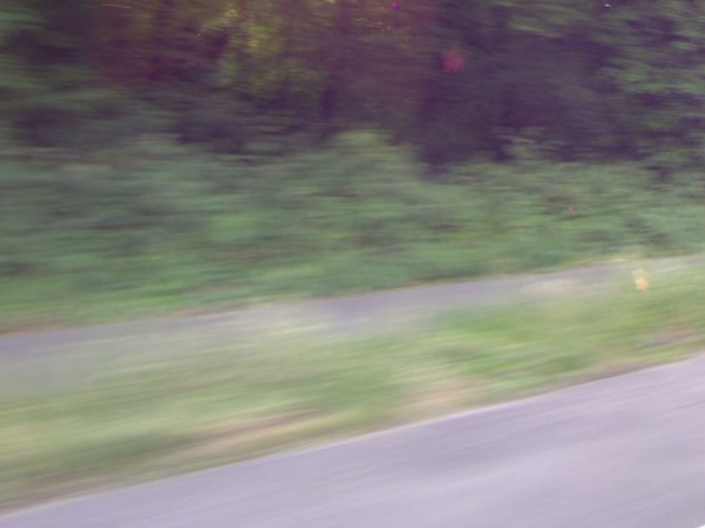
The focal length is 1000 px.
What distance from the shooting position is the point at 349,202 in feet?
37.6

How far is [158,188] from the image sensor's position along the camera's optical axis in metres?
9.93

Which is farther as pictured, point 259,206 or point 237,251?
point 259,206

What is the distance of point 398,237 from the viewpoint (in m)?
11.1

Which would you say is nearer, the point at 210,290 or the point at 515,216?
the point at 210,290

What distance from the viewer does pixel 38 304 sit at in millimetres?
8737

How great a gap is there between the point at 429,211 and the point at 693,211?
4.29 meters

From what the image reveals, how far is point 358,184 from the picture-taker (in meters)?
11.7

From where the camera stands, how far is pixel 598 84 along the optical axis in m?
15.7

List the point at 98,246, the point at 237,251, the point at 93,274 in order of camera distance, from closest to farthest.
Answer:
the point at 93,274
the point at 98,246
the point at 237,251

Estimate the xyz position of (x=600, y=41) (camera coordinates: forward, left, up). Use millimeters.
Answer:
(14921, -3862, 3309)

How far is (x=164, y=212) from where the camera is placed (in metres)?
10.5

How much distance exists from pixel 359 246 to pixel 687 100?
693 cm

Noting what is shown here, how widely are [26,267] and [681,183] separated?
9954 millimetres

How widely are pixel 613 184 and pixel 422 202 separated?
316 cm

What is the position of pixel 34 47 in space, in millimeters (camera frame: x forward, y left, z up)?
(14742, 4481, 3007)

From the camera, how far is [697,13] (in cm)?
1391

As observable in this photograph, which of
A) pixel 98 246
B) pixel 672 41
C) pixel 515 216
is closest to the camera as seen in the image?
pixel 98 246

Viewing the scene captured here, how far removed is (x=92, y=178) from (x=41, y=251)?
5.16 ft

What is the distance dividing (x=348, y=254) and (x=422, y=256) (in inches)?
30.2

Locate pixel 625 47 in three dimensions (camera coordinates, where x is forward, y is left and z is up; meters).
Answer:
(14.54, -4.15, 3.14)

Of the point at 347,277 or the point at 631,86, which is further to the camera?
the point at 631,86

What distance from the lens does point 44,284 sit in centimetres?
878
